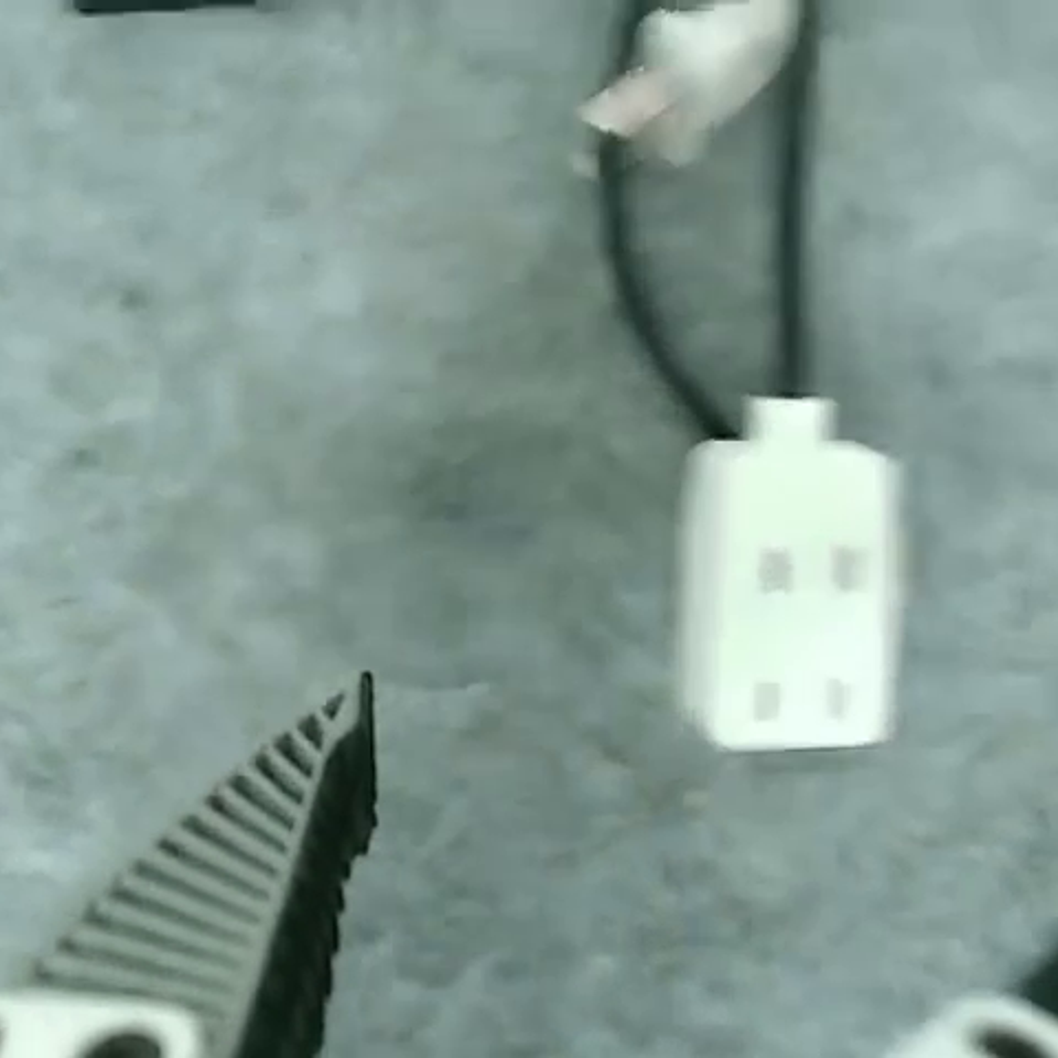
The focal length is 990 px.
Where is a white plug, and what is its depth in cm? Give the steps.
Position in the image: (792, 563)
Opposite edges: (789, 400), (789, 748)
Span in pixels = 748 - 400 = 348 px
Real span ≈ 5.7 cm
Depth = focal length * real span / span in pixels = 990 * 5.7 / 348 = 16.2 cm
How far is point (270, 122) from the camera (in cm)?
16.0
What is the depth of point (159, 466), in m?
0.161
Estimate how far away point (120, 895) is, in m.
0.086
